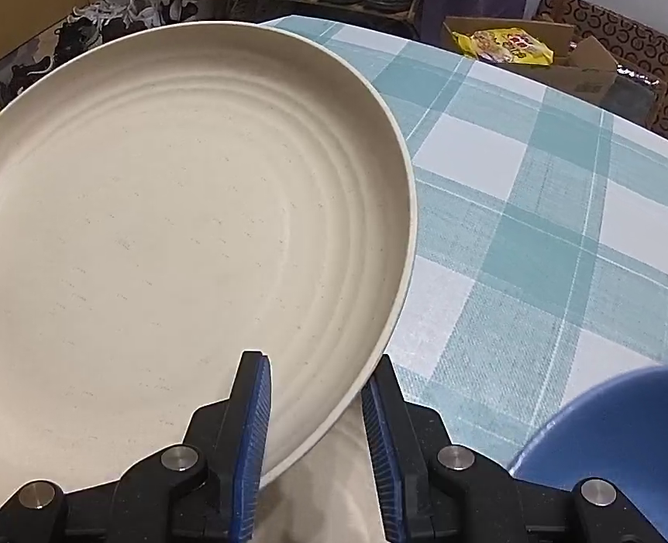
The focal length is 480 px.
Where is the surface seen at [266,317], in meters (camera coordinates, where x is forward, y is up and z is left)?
(0.147, -0.014, 0.021)

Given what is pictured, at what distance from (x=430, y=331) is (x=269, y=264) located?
13.7 cm

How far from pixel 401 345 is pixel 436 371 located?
2.4 centimetres

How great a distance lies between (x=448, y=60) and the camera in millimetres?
434

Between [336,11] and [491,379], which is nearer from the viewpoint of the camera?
[491,379]

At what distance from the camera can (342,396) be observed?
0.112 meters

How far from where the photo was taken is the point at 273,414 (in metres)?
0.125

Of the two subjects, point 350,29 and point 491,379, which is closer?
point 491,379

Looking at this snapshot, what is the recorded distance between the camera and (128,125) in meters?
0.181

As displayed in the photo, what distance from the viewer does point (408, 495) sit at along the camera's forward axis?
0.072 meters

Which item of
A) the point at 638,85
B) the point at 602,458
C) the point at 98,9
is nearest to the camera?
the point at 602,458

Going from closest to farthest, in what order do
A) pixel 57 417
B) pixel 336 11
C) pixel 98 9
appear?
1. pixel 57 417
2. pixel 336 11
3. pixel 98 9

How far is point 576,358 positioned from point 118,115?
0.892ft

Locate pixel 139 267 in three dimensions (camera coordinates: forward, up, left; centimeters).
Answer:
(15.9, 0.1, 6.9)

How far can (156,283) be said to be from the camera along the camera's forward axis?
0.511ft

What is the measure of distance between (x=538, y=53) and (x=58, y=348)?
872 millimetres

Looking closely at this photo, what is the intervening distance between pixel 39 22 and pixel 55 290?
2.042 meters

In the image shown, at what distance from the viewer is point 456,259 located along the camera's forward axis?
29.2 centimetres

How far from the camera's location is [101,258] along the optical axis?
6.32 inches

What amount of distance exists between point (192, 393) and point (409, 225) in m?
0.080

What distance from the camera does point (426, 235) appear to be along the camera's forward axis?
0.999 ft

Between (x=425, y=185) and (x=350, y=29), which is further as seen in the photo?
(x=350, y=29)

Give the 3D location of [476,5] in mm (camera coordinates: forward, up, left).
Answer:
(787, 510, -282)
